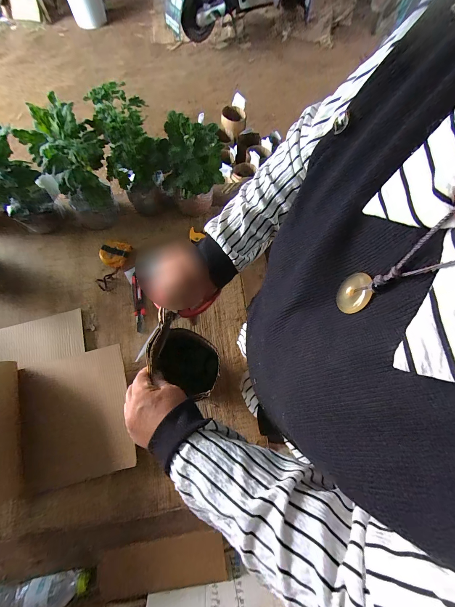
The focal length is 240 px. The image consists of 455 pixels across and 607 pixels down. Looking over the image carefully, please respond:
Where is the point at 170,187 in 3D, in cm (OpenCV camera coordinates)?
(-14.6, -29.7, 62.4)

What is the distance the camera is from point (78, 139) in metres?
0.527

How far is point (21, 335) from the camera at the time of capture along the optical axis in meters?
0.657

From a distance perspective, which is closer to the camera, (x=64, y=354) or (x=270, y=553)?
(x=270, y=553)

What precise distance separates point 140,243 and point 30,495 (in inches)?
26.13

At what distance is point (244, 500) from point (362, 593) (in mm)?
99

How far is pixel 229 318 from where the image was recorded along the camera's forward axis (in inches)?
27.96

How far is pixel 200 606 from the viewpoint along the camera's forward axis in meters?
0.506

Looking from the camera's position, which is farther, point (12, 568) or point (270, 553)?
point (12, 568)

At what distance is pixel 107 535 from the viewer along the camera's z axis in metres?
0.534

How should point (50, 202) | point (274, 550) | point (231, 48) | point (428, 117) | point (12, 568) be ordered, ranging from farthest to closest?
1. point (231, 48)
2. point (50, 202)
3. point (12, 568)
4. point (274, 550)
5. point (428, 117)

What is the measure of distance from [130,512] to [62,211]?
800 millimetres

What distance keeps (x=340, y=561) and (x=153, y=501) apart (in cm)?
53.2

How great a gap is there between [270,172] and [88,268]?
0.605 m

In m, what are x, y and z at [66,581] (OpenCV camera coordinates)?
(-0.339, 0.586, 0.515)

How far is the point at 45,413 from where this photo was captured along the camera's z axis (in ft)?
1.934

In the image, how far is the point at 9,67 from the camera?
142.9 centimetres

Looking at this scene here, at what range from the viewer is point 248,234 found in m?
0.375

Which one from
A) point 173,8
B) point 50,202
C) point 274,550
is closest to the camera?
point 274,550

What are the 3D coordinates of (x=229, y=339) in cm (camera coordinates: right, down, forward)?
(0.5, 10.2, 69.0)

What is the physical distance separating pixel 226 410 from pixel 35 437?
453mm

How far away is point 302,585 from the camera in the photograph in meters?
0.192

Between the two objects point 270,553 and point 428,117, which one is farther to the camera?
point 270,553
